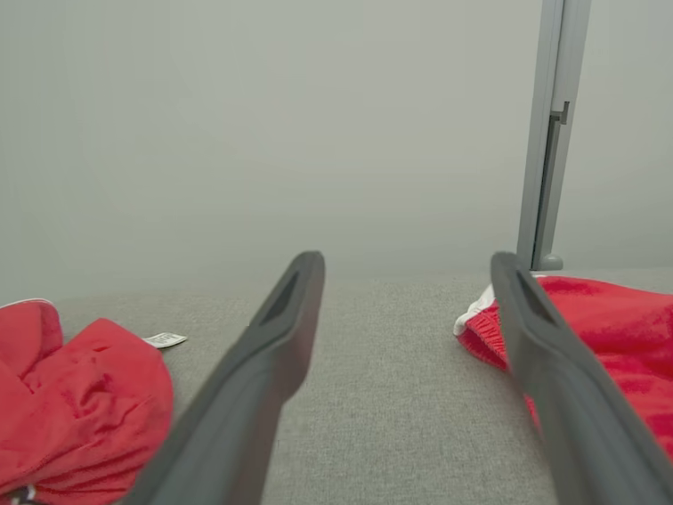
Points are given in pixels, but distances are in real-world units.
Input: Next, the distance between the spot at pixel (578, 74) and the spot at pixel (247, 263). Roughly is fine. Say it as you would aloud.
Output: twenty-four inches
Input: Depth reading at the spot at pixel (366, 138)? Roughly is fine. Say it as you would aloud.
Output: twenty-six inches
Input: Need to know how much deeper the spot at pixel (247, 263) is than the spot at pixel (627, 136). Roughly is fine. Say it as you would aloud.
Output: seven inches
Input: Say how far the spot at pixel (183, 34) is from the spot at pixel (301, 128). Roughly is fine. Say it as you would aloud.
Output: eight inches
Input: How far back from the lens is the spot at pixel (301, 128)? Roughly is fine. Say it as you would aloud.
Output: twenty-six inches
Input: Which is nearer to us in this shot, the spot at pixel (605, 400) or the spot at pixel (183, 34)?
Output: the spot at pixel (605, 400)
